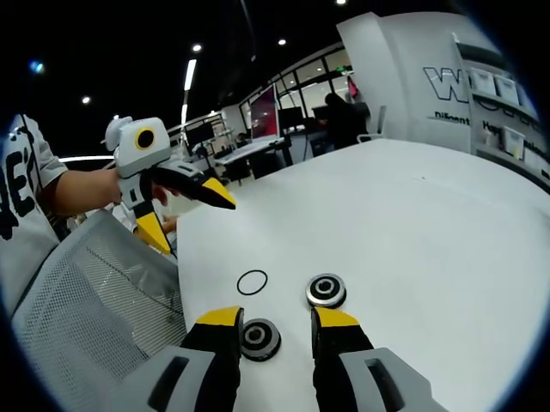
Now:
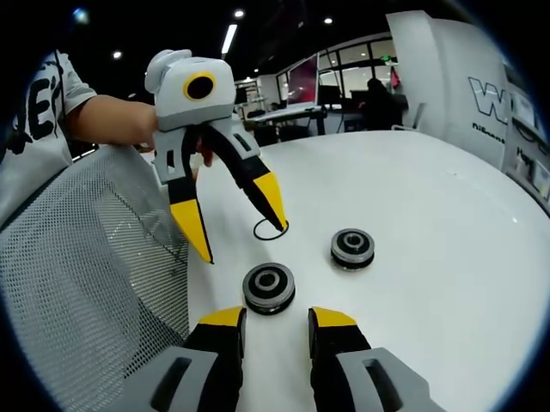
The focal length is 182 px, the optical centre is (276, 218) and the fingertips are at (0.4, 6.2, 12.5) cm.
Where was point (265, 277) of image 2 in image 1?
[252, 333]
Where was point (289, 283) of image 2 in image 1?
[274, 334]
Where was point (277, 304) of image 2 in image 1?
[266, 353]
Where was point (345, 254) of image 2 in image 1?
[318, 301]
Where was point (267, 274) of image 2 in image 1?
[254, 330]
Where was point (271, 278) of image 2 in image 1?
[257, 333]
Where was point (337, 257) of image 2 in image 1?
[312, 303]
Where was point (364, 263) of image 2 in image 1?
[338, 304]
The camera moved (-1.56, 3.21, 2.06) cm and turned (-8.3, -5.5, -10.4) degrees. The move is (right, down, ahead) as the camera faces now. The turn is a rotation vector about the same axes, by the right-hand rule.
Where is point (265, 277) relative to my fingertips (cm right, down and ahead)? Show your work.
Same point in image 1: (252, 333)
Lens distortion: too large to triangulate
Depth by eye ~ 13.9 cm
Right of the camera ~ -0.9 cm
Down from the camera ~ 4.7 cm
Offset = (right, down, depth) - fingertips = (-0.9, 4.7, 13.9) - (0.4, 6.2, 12.5) = (-1.3, -1.5, 1.4) cm
Between the fingers? maybe
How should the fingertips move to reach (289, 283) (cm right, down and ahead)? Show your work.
Same point in image 1: (274, 334)
Lens distortion: too large to triangulate
Depth by eye ~ 13.3 cm
Right of the camera ~ 0.9 cm
Down from the camera ~ 5.0 cm
Offset = (right, down, depth) - fingertips = (0.9, 5.0, 13.3) - (0.4, 6.2, 12.5) = (0.5, -1.2, 0.8) cm
Between the fingers? maybe
